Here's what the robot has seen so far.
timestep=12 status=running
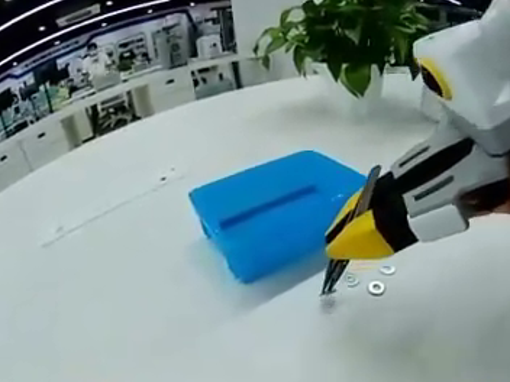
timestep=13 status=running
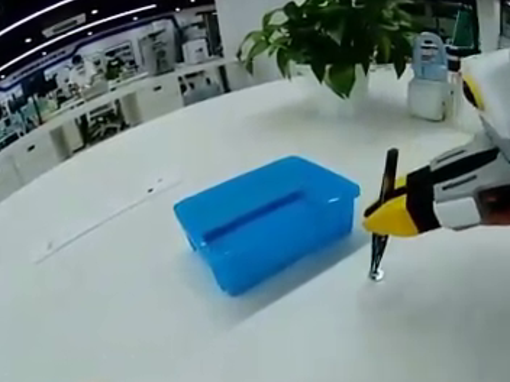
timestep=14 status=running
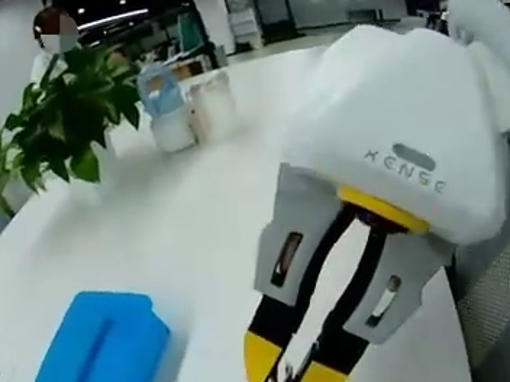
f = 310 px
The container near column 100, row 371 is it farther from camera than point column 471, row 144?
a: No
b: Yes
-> b
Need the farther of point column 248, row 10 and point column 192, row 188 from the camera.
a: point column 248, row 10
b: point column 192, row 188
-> a
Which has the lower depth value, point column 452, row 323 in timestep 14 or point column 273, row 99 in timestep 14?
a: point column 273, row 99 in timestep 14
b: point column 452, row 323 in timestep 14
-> b
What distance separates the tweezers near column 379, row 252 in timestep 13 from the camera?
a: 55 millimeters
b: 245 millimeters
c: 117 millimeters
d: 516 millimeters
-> b
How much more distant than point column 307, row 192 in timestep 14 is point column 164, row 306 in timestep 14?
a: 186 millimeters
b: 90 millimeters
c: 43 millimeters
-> a
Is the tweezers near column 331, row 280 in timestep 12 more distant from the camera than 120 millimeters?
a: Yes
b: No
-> a
